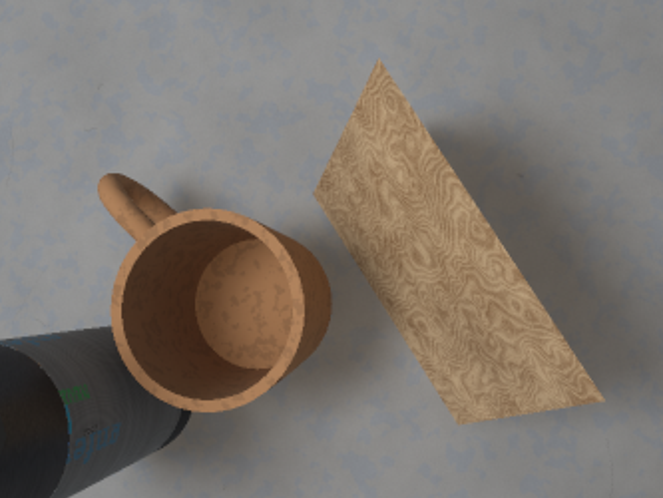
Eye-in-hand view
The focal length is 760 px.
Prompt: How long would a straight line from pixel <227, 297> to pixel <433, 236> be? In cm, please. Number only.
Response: 12

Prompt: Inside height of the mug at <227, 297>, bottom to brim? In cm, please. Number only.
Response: 6

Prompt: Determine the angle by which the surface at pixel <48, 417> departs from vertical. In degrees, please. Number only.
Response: 0

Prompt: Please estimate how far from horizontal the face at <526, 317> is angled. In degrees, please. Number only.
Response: 64

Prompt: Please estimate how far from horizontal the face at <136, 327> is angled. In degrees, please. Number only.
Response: 87

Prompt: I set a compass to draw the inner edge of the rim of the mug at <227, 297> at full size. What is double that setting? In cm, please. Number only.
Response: 6

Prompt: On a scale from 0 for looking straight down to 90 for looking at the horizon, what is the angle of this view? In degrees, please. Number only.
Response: 12

